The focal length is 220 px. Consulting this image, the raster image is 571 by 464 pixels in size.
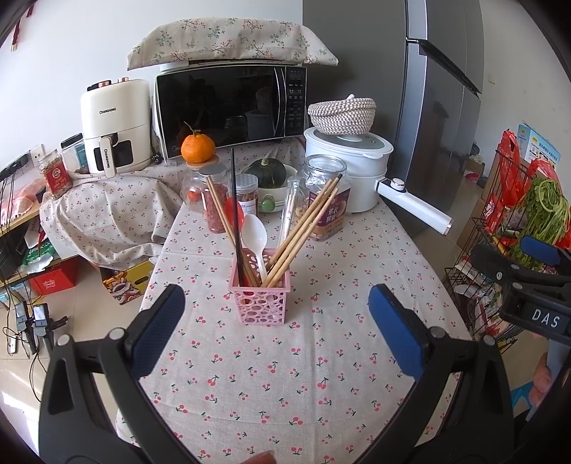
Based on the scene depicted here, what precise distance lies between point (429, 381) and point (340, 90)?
33.76 inches

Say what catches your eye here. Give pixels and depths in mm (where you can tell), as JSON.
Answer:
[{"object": "pink perforated utensil basket", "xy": [262, 302], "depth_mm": 277}, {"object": "cherry-print tablecloth", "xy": [286, 375], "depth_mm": 248}, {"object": "white spoon", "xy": [253, 237], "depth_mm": 304}, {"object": "air fryer", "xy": [114, 125], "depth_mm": 439}, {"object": "bowl", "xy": [282, 195]}, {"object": "basket stand spice jars", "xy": [217, 221]}]

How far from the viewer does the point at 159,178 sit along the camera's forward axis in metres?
0.569

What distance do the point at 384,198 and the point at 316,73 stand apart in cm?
58.0

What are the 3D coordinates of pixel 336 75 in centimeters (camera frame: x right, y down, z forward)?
(22.7, -55.4, 66.0)

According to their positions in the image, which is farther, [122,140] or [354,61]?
[354,61]

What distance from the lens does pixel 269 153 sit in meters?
0.719

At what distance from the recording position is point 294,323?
0.316 metres

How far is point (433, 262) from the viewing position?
79.5cm

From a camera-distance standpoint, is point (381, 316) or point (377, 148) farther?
point (377, 148)

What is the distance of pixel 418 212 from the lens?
406mm

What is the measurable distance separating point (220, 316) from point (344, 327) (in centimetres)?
19.7

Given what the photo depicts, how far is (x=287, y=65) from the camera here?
0.534 m

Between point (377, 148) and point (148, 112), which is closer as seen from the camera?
point (377, 148)

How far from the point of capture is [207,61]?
42.6cm

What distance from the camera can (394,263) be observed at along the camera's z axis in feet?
1.346

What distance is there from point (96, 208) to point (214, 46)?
55.2cm

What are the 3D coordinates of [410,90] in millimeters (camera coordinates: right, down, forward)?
(378, -373, 442)
